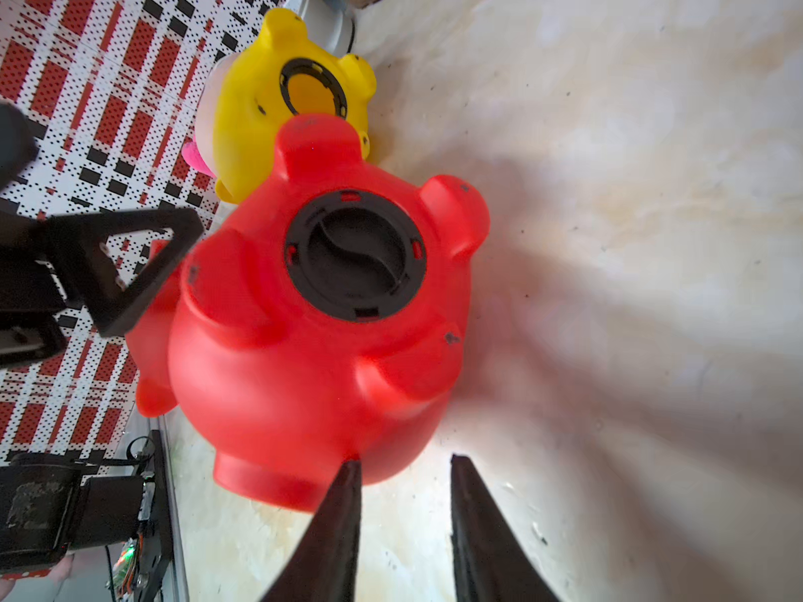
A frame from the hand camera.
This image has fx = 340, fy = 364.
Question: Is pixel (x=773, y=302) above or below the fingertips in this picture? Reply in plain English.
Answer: In the picture, pixel (x=773, y=302) is above the fingertips.

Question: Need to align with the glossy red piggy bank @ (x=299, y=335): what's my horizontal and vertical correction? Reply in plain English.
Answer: Approximately 2.7 cm left and 3.9 cm up.

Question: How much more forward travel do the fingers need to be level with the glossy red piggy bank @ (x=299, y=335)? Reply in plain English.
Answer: 1.3 cm forward.

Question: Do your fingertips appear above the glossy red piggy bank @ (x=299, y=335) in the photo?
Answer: No.

